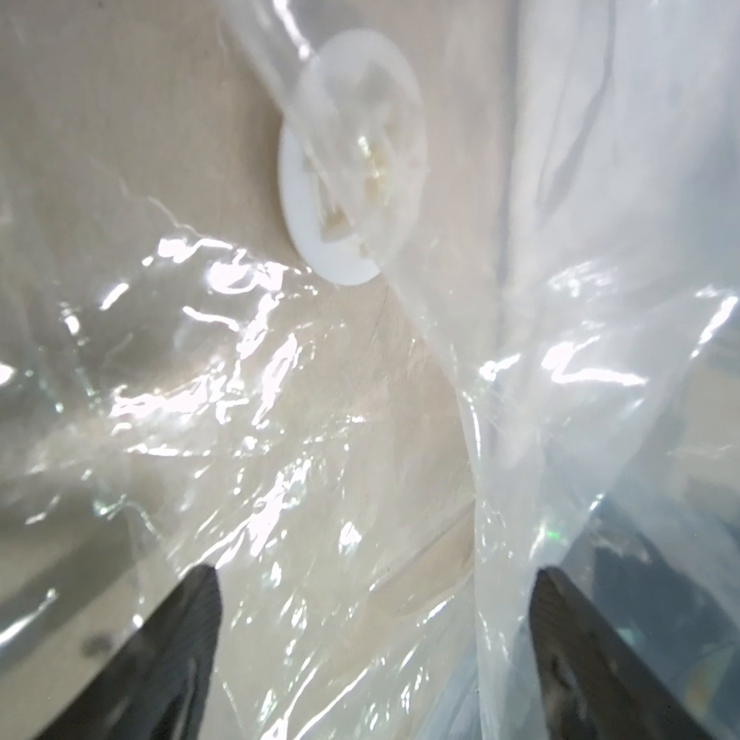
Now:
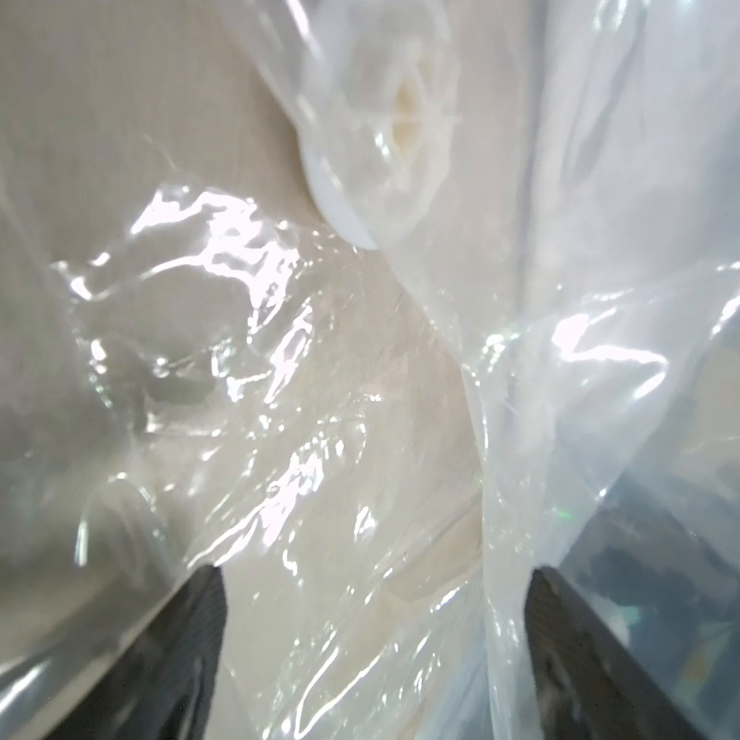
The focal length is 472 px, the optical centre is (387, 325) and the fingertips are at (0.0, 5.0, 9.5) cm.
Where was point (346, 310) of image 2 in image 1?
[326, 340]
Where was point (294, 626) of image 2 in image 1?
[282, 635]
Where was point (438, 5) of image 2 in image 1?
[407, 72]
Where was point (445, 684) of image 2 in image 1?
[434, 699]
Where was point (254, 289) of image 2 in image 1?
[239, 324]
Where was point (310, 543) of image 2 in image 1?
[295, 555]
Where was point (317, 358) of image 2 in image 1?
[299, 383]
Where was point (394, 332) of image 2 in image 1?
[372, 358]
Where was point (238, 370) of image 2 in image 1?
[225, 395]
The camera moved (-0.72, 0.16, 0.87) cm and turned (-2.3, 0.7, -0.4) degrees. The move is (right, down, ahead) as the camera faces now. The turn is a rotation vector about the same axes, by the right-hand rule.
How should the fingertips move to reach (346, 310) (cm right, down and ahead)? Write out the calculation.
Match in image 1: (326, 340)
Lens distortion: small
With the camera's turn undone = (326, 340) rotated by (2.3, -0.7, 0.4) degrees = (320, 321)
Shift in x = 320 - 346 = -26 px
Pixels from centre = 320 - 387 = -67 px
Depth = (focal length × move right - pixels from centre × move ahead) / shift = (472 × (-0.72) - (-67) × 0.87) / (-26) = (-339.84 - (-58.29)) / (-26) = -281.55 / (-26) = 10.8 cm
Right of the camera = (x - centre x) × depth / focal length = (346 - 387) × 10.8 / 472 = -0.9 cm
Down from the camera = (y - centre y) × depth / focal length = (310 - 325) × 10.8 / 472 = -0.3 cm
Offset = (right, down, depth) - fingertips = (-0.9, -0.3, 10.8) - (0.0, 5.0, 9.5) = (-0.9, -5.3, 1.3) cm
Would the fingertips close on that exact spot? no
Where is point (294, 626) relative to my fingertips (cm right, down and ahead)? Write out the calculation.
Match in image 1: (282, 635)
Lens distortion: small
With the camera's turn undone = (282, 635) rotated by (2.3, -0.7, 0.4) degrees = (277, 609)
Shift in x = 277 - 294 = -17 px
Pixels from centre = 277 - 387 = -110 px
Depth = (focal length × move right - pixels from centre × move ahead) / shift = (472 × (-0.72) - (-110) × 0.87) / (-17) = (-339.84 - (-95.7)) / (-17) = -244.14 / (-17) = 14.4 cm
Right of the camera ≈ -2.8 cm
Down from the camera ≈ 8.6 cm
Offset = (right, down, depth) - fingertips = (-2.8, 8.6, 14.4) - (0.0, 5.0, 9.5) = (-2.8, 3.6, 4.9) cm
Would the fingertips close on that exact spot? no
